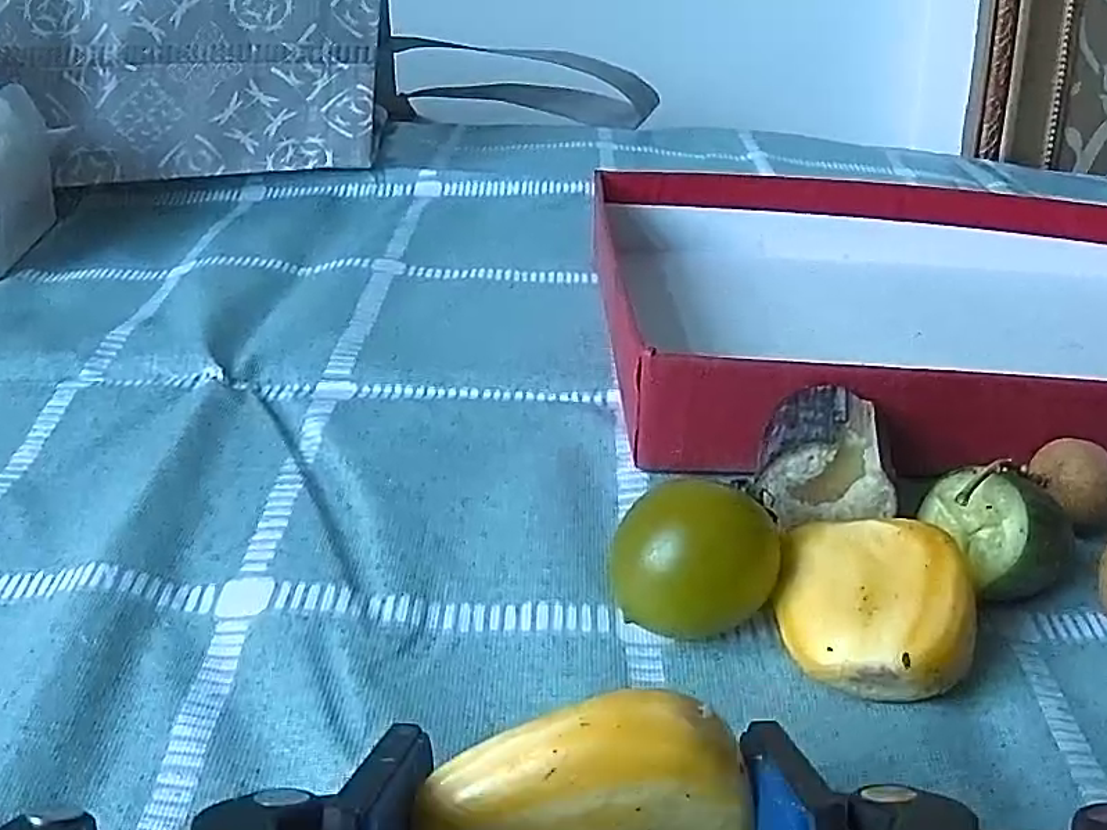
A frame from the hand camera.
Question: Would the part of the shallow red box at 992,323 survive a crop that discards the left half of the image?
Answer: yes

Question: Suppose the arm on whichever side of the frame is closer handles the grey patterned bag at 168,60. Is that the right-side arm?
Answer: no

